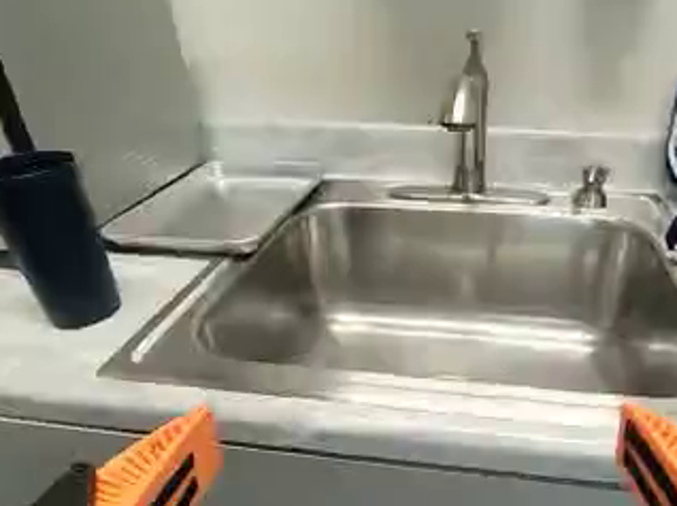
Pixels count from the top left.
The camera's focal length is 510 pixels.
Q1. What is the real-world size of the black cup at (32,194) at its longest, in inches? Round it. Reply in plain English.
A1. around 7 inches

